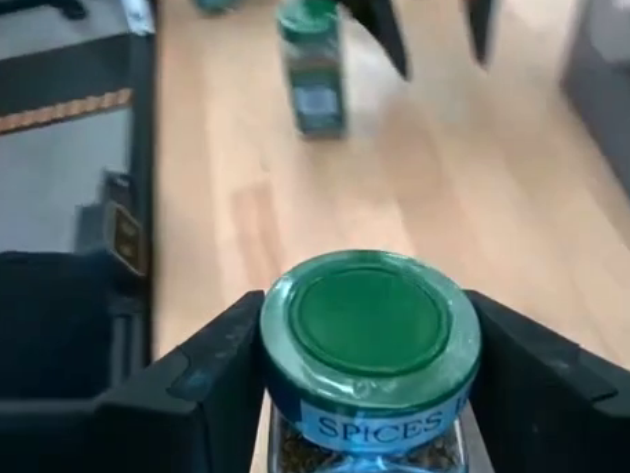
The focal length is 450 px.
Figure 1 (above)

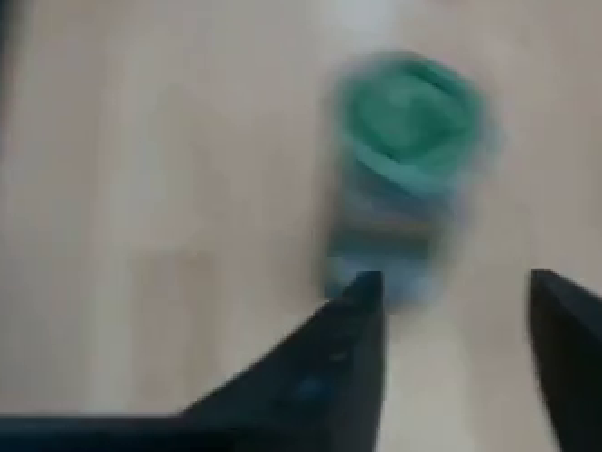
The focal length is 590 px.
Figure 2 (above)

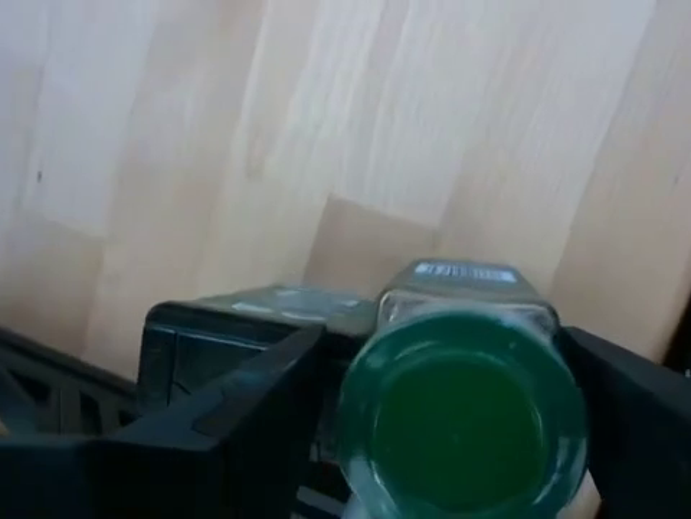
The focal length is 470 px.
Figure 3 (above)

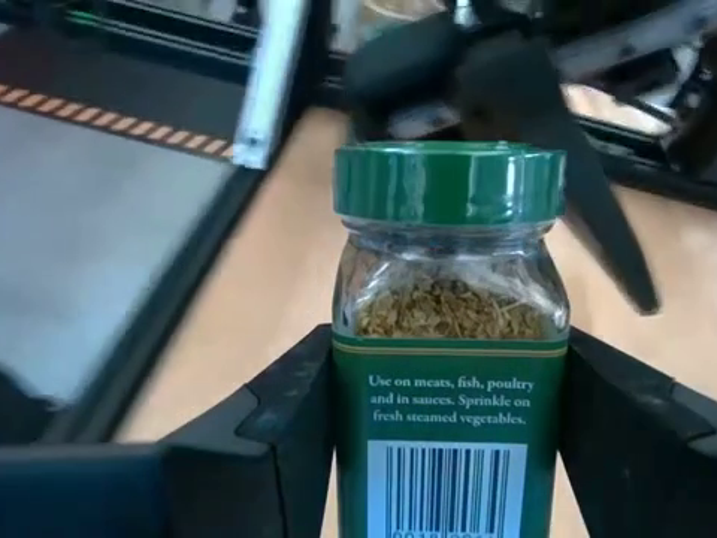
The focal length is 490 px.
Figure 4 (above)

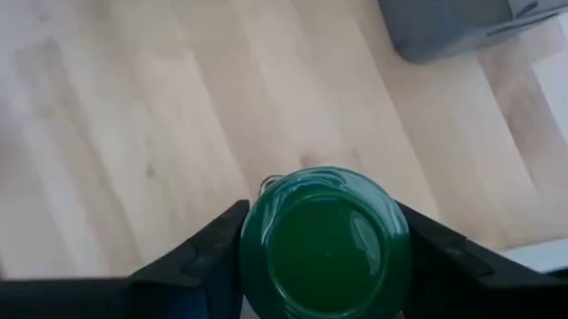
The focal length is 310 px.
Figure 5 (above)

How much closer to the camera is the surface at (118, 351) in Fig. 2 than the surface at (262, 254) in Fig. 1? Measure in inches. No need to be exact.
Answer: 4 in.
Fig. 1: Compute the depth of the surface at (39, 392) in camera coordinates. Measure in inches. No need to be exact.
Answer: 12 in.
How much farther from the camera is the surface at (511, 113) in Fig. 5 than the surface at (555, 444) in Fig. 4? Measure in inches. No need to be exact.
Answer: 8 in.
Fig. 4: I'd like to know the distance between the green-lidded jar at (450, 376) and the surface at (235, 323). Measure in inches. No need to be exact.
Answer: 8 in.
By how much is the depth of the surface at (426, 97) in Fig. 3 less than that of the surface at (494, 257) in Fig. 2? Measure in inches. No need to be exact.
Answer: 3 in.
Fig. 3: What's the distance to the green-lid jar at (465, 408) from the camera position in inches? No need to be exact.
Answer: 3 in.
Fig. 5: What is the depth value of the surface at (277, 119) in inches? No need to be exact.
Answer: 10 in.
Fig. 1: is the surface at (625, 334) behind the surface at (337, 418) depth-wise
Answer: Yes.
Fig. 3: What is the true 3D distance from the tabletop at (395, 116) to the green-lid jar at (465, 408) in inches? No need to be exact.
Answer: 5 in.
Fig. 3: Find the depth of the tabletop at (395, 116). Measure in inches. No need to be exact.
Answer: 7 in.
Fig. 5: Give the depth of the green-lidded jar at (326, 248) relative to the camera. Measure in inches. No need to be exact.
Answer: 3 in.
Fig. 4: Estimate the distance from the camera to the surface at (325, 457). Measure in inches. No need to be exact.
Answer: 3 in.
